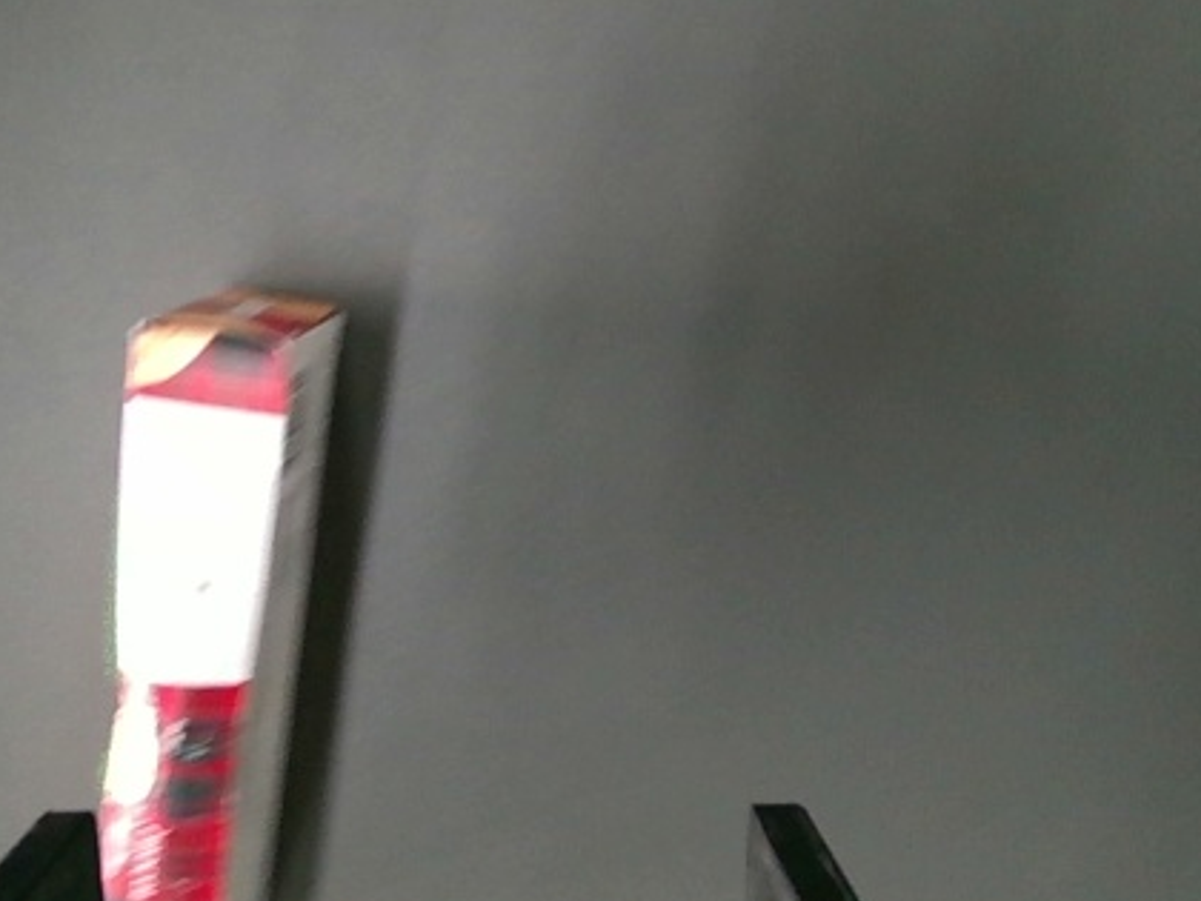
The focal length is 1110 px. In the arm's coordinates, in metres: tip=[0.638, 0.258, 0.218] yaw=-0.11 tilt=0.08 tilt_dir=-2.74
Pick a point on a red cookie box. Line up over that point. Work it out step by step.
Red cookie box: at (215, 670)
Where the gripper would land: (501, 479)
Error right in the image ≈ -0.077 m
Error up in the image ≈ -0.039 m
Image right, in the arm's axes = (cos(yaw), sin(yaw)) = (cos(-0.11), sin(-0.11)) = (0.994, -0.110)
Image up, in the arm's axes = (-sin(yaw), cos(yaw)) = (0.110, 0.994)
Move = error right × image right + error up × image up = -0.077 × (0.994, -0.110) + (-0.039) × (0.110, 0.994) = (-0.081, -0.030) m
New position = tip + move = (0.638, 0.258) + (-0.081, -0.030) = (0.557, 0.228) m
Distance to move = √((-0.081)² + (-0.030)²) = 0.086 m
Already lined up (within 0.02 m)? 0.086 ≥ 0.02, so no
